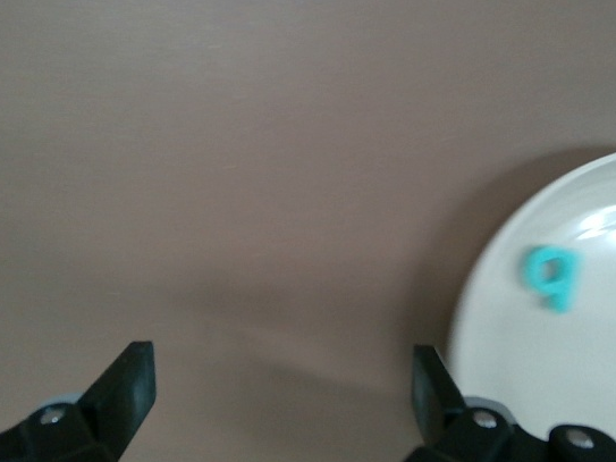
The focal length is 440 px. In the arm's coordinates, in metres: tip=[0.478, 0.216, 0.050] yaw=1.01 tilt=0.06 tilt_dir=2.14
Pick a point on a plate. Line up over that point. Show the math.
Plate: at (593, 363)
Spot straight below the gripper: (290, 306)
Offset right in the image ≈ 0.155 m
Offset up in the image ≈ -0.031 m
Image right, in the arm's axes = (cos(yaw), sin(yaw)) = (cos(1.01), sin(1.01)) = (0.532, 0.847)
Image up, in the arm's axes = (-sin(yaw), cos(yaw)) = (-0.847, 0.532)
Move = offset right × image right + offset up × image up = 0.155 × (0.532, 0.847) + (-0.031) × (-0.847, 0.532) = (0.109, 0.115) m
New position = tip + move = (0.478, 0.216) + (0.109, 0.115) = (0.587, 0.331) m
Length of the move = √(0.109² + 0.115²) = 0.158 m
Lined up already (within 0.02 m)? 0.158 ≥ 0.02, so no
